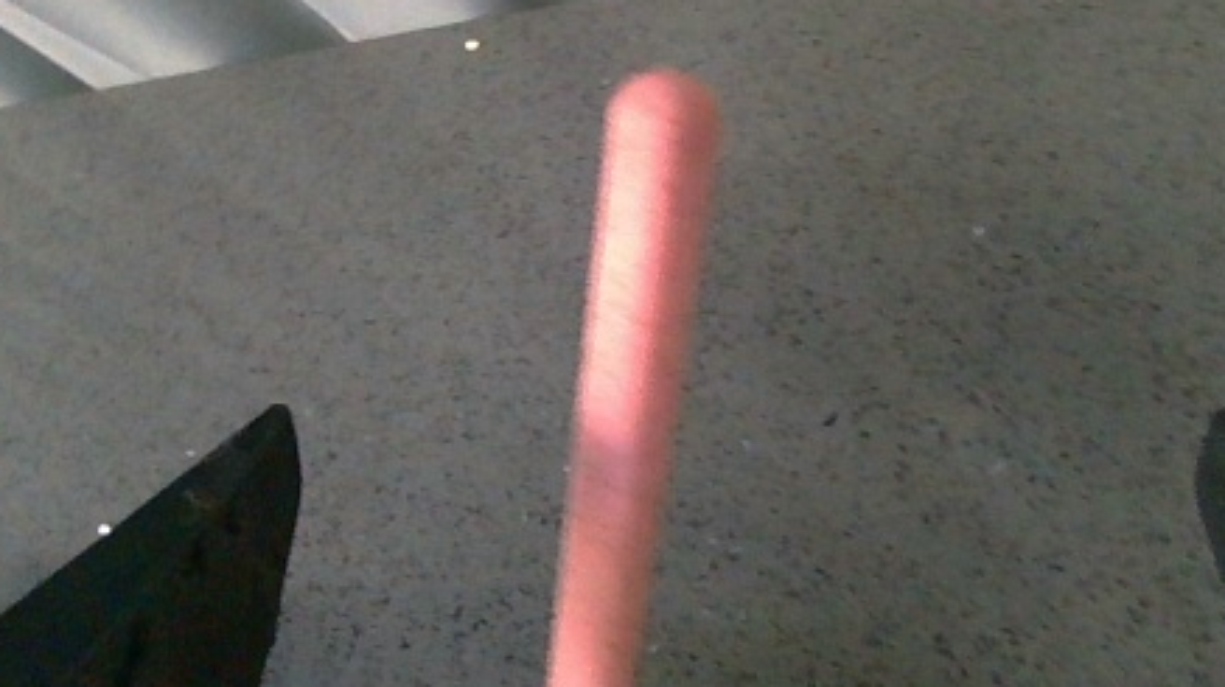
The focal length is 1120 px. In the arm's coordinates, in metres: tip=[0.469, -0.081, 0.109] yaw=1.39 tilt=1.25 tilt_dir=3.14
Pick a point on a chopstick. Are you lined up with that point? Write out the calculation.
Chopstick: at (629, 430)
Where the gripper would land if lowered straight down: (722, 438)
Error right in the picture ≈ -0.006 m
Error up in the picture ≈ 0.000 m
Picture right, in the arm's axes = (cos(yaw), sin(yaw)) = (cos(1.39), sin(1.39)) = (0.180, 0.984)
Picture up, in the arm's axes = (-sin(yaw), cos(yaw)) = (-0.984, 0.180)
Move = error right × picture right + error up × picture up = -0.006 × (0.180, 0.984) + 0.000 × (-0.984, 0.180) = (-0.001, -0.006) m
Target = tip + move = (0.469, -0.081) + (-0.001, -0.006) = (0.468, -0.087) m
Length of the move = √((-0.001)² + (-0.006)²) = 0.006 m
Lined up (within 0.02 m)? 0.006 < 0.02, so yes
